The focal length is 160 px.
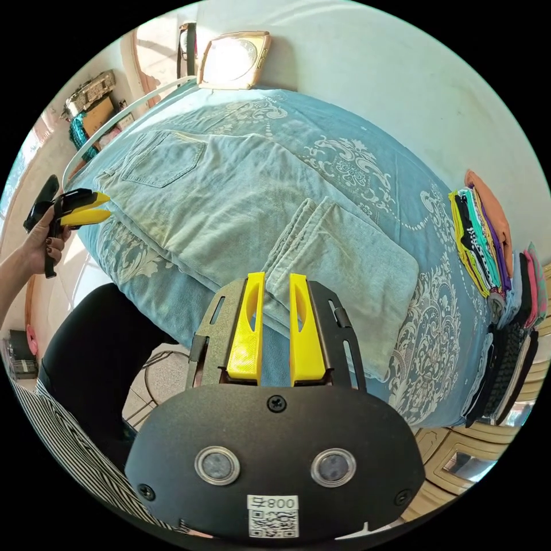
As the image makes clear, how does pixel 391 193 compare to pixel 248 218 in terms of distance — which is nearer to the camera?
pixel 248 218

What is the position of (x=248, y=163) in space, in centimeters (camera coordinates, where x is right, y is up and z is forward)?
(-7.9, 31.0, 36.0)

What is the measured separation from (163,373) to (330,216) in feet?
4.46

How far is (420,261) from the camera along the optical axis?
385 millimetres

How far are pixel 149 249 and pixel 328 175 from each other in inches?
20.37

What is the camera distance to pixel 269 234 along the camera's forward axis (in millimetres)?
324

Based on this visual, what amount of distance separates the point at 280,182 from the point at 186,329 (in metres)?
0.39

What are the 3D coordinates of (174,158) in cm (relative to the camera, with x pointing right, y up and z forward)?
(-32.2, 37.6, 34.9)

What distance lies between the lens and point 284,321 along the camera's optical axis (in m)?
0.29

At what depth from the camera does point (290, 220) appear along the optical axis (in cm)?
33.6

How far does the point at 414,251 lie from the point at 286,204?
42.1 centimetres

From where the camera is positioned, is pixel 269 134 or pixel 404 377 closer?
pixel 404 377

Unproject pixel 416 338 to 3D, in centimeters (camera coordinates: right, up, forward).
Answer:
(38.9, -16.5, 32.8)

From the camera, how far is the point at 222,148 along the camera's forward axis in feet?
1.19

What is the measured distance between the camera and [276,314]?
0.961 ft

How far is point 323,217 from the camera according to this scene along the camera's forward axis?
34.5 centimetres

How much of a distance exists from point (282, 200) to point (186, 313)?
318 millimetres

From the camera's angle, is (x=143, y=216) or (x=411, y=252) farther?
(x=411, y=252)

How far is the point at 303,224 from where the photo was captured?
1.113 feet

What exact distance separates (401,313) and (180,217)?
0.57 m

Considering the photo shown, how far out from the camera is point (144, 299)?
0.881 ft
